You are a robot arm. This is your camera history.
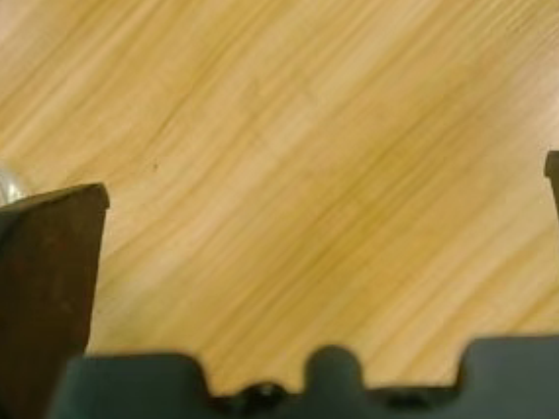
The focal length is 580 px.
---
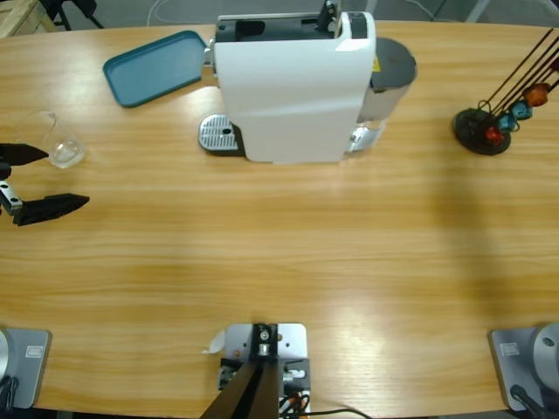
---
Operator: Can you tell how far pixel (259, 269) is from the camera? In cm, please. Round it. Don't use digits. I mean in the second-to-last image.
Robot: Twenty-five centimetres.
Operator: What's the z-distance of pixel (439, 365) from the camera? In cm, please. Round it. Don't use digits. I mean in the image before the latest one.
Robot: Twenty-three centimetres.
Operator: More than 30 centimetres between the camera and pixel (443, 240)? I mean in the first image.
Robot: No.
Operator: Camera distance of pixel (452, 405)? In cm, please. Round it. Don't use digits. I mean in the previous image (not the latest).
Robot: Five centimetres.
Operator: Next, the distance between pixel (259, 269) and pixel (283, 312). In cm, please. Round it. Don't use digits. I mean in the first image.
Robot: Two centimetres.
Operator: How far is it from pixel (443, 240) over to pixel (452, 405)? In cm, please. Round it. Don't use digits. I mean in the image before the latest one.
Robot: Nineteen centimetres.
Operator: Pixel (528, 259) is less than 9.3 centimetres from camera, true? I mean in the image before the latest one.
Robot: No.
